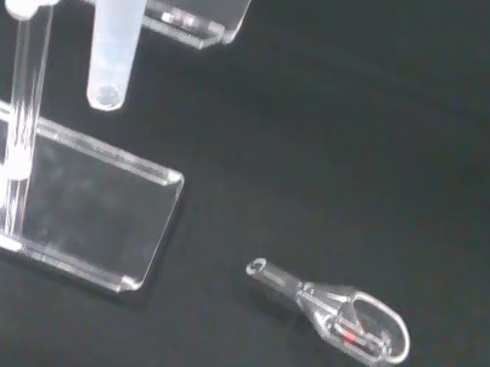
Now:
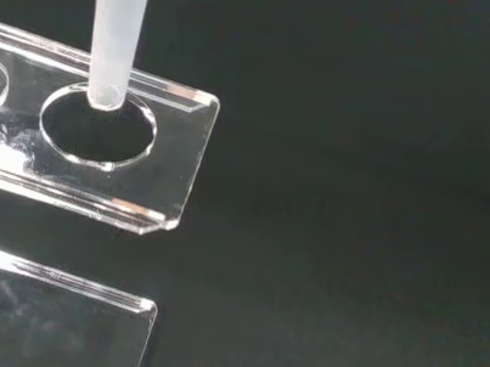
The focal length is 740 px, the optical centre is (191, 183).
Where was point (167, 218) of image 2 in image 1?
[225, 30]
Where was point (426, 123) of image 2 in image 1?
[435, 54]
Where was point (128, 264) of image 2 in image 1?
[157, 144]
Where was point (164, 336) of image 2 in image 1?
[189, 205]
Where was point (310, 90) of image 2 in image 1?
[329, 16]
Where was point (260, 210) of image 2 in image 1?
[279, 112]
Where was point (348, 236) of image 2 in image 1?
[359, 141]
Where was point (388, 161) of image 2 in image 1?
[399, 82]
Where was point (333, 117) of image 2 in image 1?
[350, 40]
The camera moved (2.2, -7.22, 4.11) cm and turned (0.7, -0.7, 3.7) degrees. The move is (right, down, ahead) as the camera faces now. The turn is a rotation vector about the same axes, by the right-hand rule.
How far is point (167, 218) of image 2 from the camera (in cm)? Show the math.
Match in image 1: (225, 30)
Lens distortion: small
Without the rotation = (225, 30) rotated by (-0.7, 0.7, -3.7) degrees = (224, 37)
Parallax in y = 37 - 218 = -181 px
Pixels from centre = 37 - 183 = -146 px
Depth = (focal length · move down - pixels from centre · move ahead) / parallax = (740 · (-7.22) - (-146) · 4.11) / (-181) = (-5342.8 - (-600.06)) / (-181) = -4742.74 / (-181) = 26.2 cm
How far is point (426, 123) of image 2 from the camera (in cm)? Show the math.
Match in image 1: (435, 54)
Lens distortion: small
Without the rotation = (435, 54) rotated by (-0.7, 0.7, -3.7) degrees = (436, 47)
Parallax in y = 47 - 123 = -76 px
Pixels from centre = 47 - 183 = -136 px
Depth = (focal length · move down - pixels from centre · move ahead) / parallax = (740 · (-7.22) - (-136) · 4.11) / (-76) = (-5342.8 - (-558.96)) / (-76) = -4783.84 / (-76) = 62.9 cm
